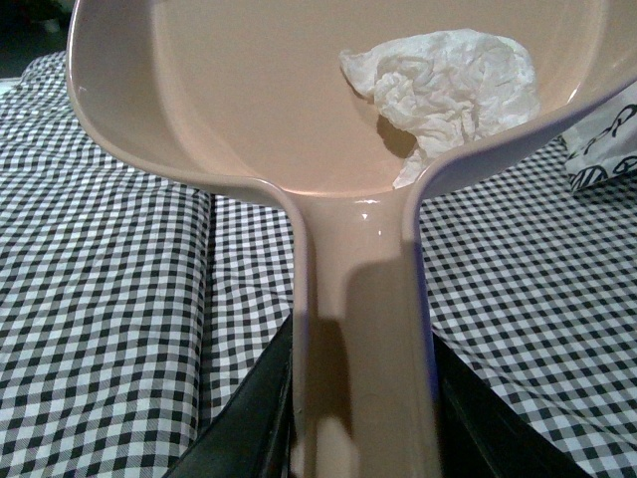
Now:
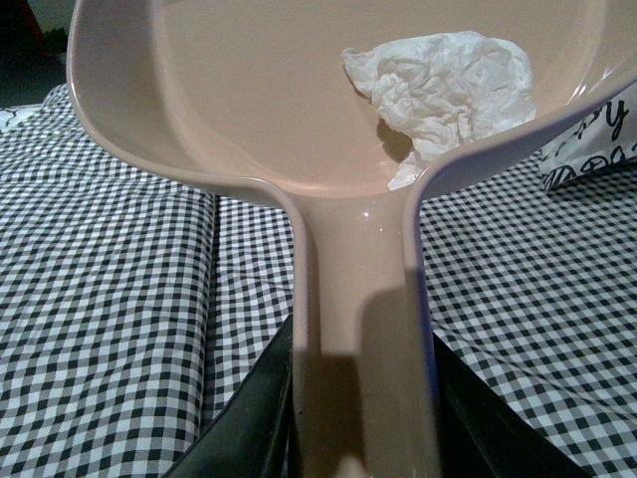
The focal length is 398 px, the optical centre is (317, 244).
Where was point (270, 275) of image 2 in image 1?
[271, 283]
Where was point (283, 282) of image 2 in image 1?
[286, 291]
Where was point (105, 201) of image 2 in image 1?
[87, 195]
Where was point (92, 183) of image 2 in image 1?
[73, 173]
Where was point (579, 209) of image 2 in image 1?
[609, 214]
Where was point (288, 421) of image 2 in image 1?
on the gripper
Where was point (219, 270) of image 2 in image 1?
[215, 276]
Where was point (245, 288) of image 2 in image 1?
[244, 298]
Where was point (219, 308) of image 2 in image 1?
[215, 321]
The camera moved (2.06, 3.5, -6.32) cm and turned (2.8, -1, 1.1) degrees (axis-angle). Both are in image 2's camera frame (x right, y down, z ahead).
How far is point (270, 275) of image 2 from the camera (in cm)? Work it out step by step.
In image 1: (271, 283)
Lens distortion: small
With the camera's turn undone = (271, 283) rotated by (-2.8, 1, -1.1) degrees = (279, 303)
Shift in y = 303 - 275 = 28 px
Pixels from centre = 303 - 244 = 59 px
Depth = (focal length · move down - pixels from centre · move ahead) / shift = (398 · 3.5 - 59 · (-6.32)) / 28 = (1393 - (-372.88)) / 28 = 1765.88 / 28 = 63.1 cm
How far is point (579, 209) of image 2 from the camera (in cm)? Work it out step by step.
In image 1: (609, 214)
Lens distortion: small
With the camera's turn undone = (609, 214) rotated by (-2.8, 1, -1.1) degrees = (619, 228)
Shift in x = 619 - 579 = 40 px
Pixels from centre = 619 - 317 = 302 px
Depth = (focal length · move right - pixels from centre · move ahead) / shift = (398 · 2.06 - 302 · (-6.32)) / 40 = (819.88 - (-1908.64)) / 40 = 2728.52 / 40 = 68.2 cm
